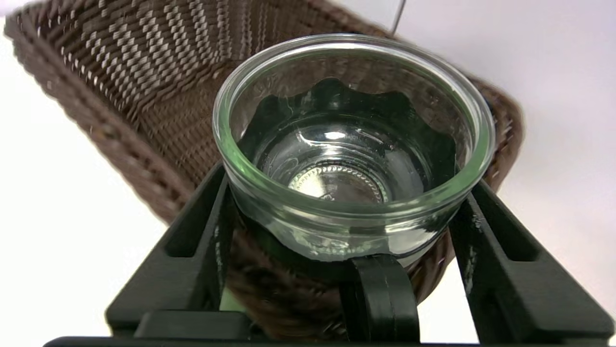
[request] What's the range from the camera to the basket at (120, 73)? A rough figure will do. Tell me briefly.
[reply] 26 cm from the camera.
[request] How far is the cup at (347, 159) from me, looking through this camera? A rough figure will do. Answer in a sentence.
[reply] It's 14 cm away.
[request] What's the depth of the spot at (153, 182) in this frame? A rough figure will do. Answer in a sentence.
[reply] I'd estimate 15 cm.
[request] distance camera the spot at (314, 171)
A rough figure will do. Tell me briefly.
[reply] 14 cm or so.
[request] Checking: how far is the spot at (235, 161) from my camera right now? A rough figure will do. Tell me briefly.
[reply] 9 cm or so.
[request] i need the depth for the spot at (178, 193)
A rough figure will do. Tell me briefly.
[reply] Roughly 14 cm.
